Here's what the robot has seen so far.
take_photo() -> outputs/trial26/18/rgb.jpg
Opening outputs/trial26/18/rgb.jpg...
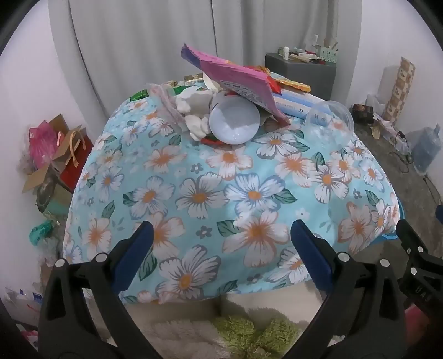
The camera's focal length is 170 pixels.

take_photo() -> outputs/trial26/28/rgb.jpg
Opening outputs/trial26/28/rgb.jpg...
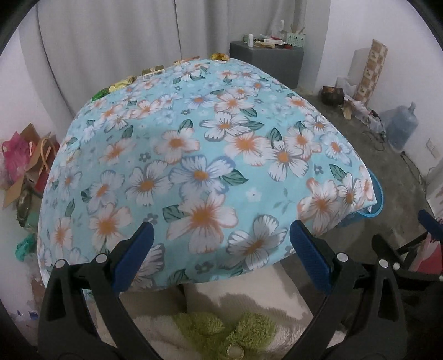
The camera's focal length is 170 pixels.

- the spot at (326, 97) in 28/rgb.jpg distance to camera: 1.182 m.
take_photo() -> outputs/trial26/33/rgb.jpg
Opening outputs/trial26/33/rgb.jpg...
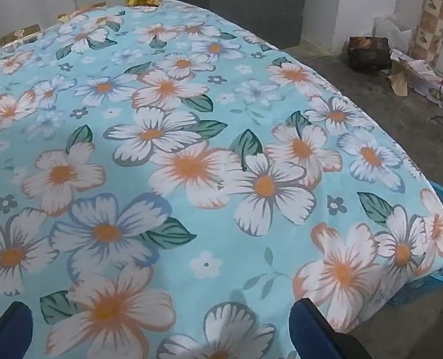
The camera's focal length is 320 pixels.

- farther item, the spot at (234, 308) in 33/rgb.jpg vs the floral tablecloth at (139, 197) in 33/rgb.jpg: The floral tablecloth at (139, 197) in 33/rgb.jpg.
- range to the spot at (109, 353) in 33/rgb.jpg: 0.142 m.
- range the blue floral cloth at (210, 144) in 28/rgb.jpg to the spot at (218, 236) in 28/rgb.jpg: 0.133 m.
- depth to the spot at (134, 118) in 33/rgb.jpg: 0.284 m.
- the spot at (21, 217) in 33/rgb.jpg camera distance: 0.203 m.
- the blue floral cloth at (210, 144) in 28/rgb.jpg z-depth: 0.241 m.
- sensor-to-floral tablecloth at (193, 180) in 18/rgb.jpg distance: 0.236 m.
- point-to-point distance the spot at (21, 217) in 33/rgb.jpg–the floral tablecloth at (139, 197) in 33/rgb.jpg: 0.092 m.
